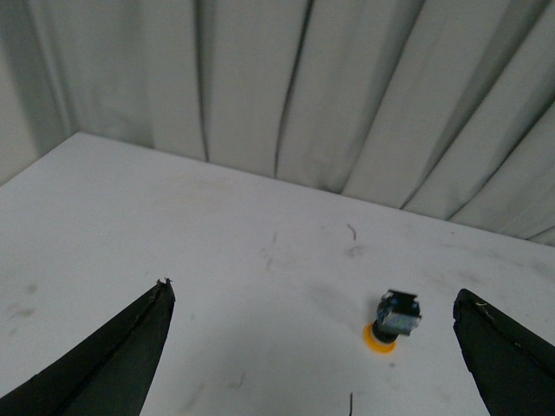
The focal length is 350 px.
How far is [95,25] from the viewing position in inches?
18.45

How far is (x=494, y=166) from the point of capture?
502 millimetres

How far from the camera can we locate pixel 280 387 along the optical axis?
13.69 inches

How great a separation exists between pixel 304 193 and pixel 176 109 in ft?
0.810

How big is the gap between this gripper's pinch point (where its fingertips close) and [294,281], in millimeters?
359

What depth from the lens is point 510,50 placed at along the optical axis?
1.307 ft

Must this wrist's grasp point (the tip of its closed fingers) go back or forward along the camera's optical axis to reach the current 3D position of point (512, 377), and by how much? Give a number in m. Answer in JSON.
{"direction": "back", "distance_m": 0.024}

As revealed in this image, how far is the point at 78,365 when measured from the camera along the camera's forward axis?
0.066m

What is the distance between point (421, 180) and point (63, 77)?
0.584 m

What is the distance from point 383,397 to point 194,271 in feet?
0.850

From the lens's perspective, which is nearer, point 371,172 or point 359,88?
point 359,88

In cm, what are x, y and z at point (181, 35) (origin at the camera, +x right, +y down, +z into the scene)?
(-12.4, -22.7, 44.2)

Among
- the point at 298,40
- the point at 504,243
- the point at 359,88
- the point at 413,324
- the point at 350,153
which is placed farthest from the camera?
the point at 504,243

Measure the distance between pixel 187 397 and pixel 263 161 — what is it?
37.1 centimetres

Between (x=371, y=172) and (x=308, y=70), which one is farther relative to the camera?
(x=371, y=172)

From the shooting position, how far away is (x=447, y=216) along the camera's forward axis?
1.951 ft

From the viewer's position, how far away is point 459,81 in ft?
1.375

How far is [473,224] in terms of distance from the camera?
593 mm

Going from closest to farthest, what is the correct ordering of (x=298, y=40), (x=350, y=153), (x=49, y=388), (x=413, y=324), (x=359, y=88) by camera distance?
(x=49, y=388) → (x=413, y=324) → (x=298, y=40) → (x=359, y=88) → (x=350, y=153)

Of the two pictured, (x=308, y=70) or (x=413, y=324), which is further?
(x=308, y=70)

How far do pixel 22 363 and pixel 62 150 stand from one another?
1.228 ft

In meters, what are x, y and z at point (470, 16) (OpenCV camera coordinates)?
(0.208, -0.212, 0.370)

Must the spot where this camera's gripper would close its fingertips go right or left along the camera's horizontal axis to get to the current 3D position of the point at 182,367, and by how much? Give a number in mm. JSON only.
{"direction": "left", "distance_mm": 105}

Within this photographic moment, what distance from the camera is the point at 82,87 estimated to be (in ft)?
1.795

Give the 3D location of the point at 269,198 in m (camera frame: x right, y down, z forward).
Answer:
(-0.015, -0.022, 0.569)

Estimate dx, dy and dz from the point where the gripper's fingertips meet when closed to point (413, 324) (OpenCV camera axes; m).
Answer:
(0.130, 0.094, 0.252)

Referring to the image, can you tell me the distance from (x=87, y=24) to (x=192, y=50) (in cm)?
15.5
